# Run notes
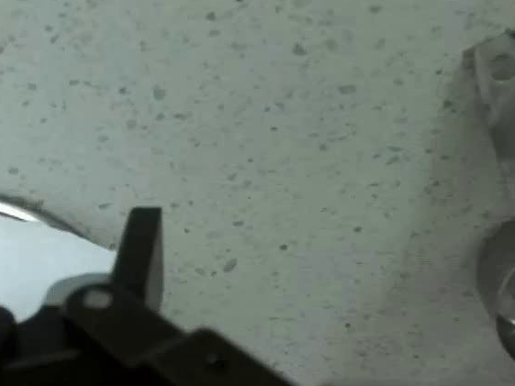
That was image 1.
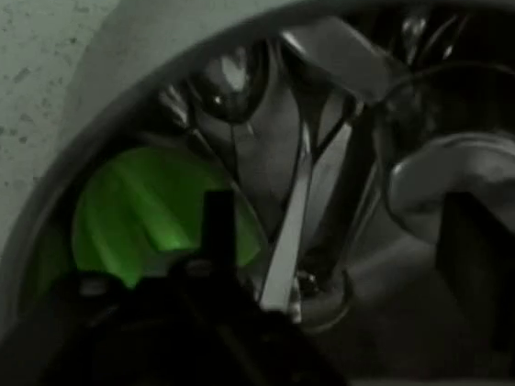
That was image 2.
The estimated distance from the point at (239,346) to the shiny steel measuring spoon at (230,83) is 0.132 meters.
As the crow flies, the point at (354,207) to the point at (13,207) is 0.125 meters.
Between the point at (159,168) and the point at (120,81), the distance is 0.084 meters.
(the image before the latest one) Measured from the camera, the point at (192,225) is 0.232 meters away.
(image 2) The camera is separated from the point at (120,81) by 0.124 meters.
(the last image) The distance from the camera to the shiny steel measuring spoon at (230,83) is 0.219 meters.
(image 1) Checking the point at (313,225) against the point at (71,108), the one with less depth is the point at (71,108).
